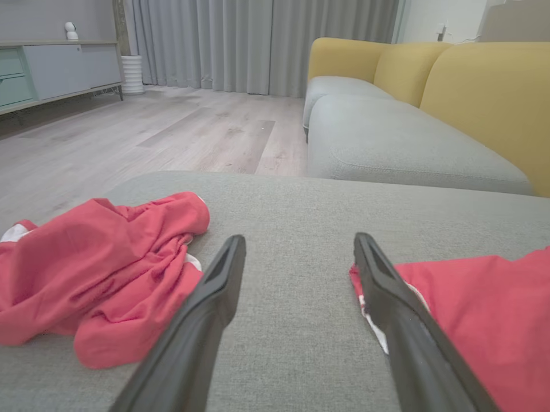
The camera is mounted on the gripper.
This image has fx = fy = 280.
<question>is the spot at pixel column 230, row 106 behind the spot at pixel column 471, row 289 depth-wise</question>
<answer>yep</answer>
<question>What distance is there between the spot at pixel column 230, row 106 and the spot at pixel column 327, row 233? Roughly is fine. Tell me briefly.</question>
<answer>Just about 2.9m.</answer>
<question>How far from the camera would you say the spot at pixel column 327, row 233 is? Roughly is fine. Answer in a sentence.</question>
<answer>I'd say 0.3m.</answer>
<question>Tell me the distance from the camera to the spot at pixel column 159, row 45. Roughly is fine. Tell me briefly.</question>
<answer>Around 3.6m.</answer>
<question>Quick one: depth of the spot at pixel column 120, row 35? Roughly is fine. Answer in a sentence.</question>
<answer>Its depth is about 3.0m.</answer>
<question>Range to the spot at pixel column 215, row 139? Roughly is fine. Tell me briefly.</question>
<answer>Depth: 1.9m.</answer>
<question>What's the 3D distance the spot at pixel column 471, row 289 to the spot at pixel column 215, row 139? Roughly is fine. Tell me briefly.</question>
<answer>About 1.8m apart.</answer>
<question>Judging from the image, how far is the spot at pixel column 159, row 45 from the spot at pixel column 120, row 35? Roughly is fine. Tell me briefly.</question>
<answer>Best guess: 0.6m.</answer>
